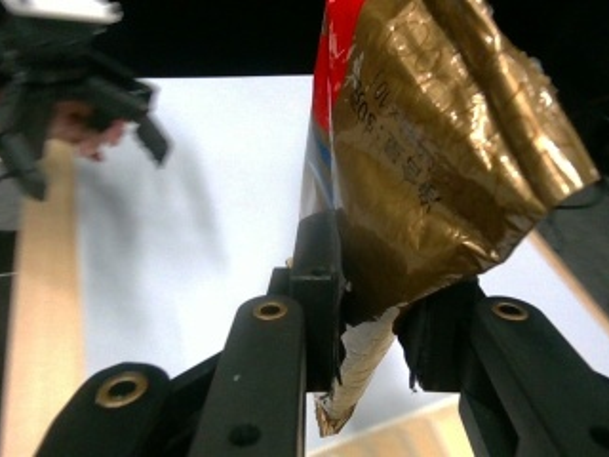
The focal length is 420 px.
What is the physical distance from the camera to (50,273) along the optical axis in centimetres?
39.1

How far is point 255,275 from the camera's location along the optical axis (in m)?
0.409

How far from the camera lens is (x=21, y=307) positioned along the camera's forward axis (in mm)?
367

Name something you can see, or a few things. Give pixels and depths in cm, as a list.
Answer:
- bag (440, 160): 6.2 cm

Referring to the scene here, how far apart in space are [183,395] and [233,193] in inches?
16.54

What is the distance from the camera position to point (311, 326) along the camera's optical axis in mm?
77

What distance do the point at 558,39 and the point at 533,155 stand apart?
1.691 m

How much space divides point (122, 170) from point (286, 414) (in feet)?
1.561

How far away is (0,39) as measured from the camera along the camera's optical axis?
0.286 meters

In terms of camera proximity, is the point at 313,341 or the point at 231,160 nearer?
the point at 313,341

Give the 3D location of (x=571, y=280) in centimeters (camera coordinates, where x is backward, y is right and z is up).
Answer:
(-47.6, 31.9, -6.3)

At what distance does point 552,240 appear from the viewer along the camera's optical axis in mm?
1454

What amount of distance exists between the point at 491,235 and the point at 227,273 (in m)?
0.363

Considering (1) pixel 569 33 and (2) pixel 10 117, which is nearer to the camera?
(2) pixel 10 117

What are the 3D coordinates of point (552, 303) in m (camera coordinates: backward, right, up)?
(-0.442, 0.274, -0.083)

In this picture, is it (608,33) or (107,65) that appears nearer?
(107,65)

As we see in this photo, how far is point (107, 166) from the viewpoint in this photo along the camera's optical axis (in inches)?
18.64

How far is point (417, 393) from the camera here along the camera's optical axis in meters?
0.353
